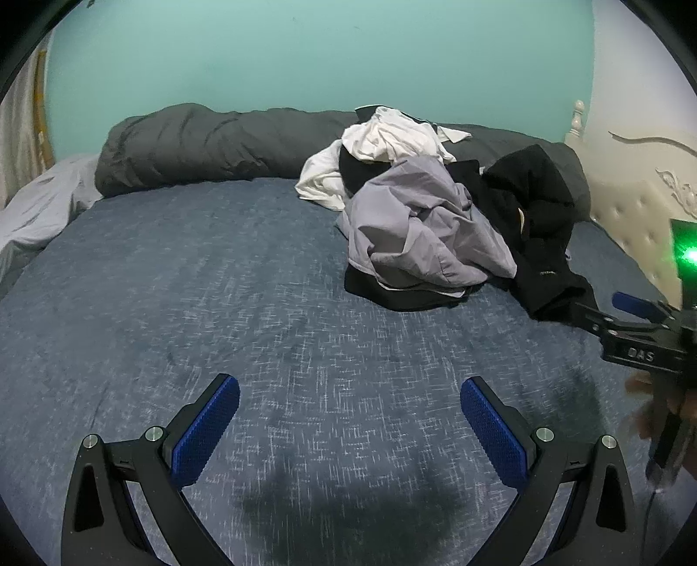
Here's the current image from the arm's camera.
farthest of the spot at pixel (262, 210) and the spot at pixel (456, 318):
The spot at pixel (262, 210).
estimated depth of the bed @ (174, 283):
13.5 inches.
depth reading for the spot at pixel (516, 271):
15.6 inches.
the spot at pixel (269, 508) depth:
6.1 inches.
